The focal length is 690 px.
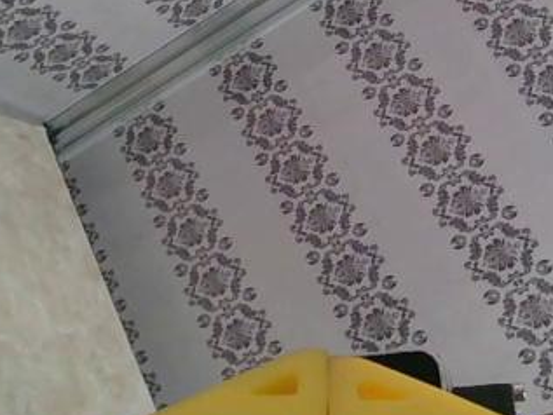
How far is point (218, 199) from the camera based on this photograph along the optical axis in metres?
0.748

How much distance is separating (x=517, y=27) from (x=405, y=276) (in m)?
0.275

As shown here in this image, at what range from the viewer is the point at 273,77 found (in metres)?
0.748

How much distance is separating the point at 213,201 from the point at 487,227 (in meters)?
0.288

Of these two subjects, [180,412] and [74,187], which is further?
[74,187]

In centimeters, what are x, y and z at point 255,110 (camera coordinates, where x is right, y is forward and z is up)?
(-2.2, 74.9, 10.6)

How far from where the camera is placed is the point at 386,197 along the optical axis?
0.690 meters

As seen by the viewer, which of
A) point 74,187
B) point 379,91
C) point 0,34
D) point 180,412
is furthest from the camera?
point 74,187

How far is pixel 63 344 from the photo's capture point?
0.576 meters

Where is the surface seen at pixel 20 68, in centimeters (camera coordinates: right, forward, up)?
(-25.4, 68.8, 13.9)

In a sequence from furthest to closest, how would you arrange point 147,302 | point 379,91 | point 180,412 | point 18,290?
point 147,302 → point 379,91 → point 18,290 → point 180,412

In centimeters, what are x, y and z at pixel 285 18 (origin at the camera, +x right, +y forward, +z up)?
(1.0, 75.0, 21.1)

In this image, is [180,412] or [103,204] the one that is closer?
[180,412]

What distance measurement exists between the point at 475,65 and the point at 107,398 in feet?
1.513

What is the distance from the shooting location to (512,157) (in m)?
0.654

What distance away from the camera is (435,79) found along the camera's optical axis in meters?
0.688

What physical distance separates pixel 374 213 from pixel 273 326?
153 mm

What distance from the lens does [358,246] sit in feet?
2.270

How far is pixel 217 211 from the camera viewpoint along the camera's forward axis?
2.451 ft

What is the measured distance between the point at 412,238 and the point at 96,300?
0.304 meters

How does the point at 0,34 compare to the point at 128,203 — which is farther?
the point at 128,203

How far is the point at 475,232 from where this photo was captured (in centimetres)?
65.7

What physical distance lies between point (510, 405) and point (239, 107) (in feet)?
1.960
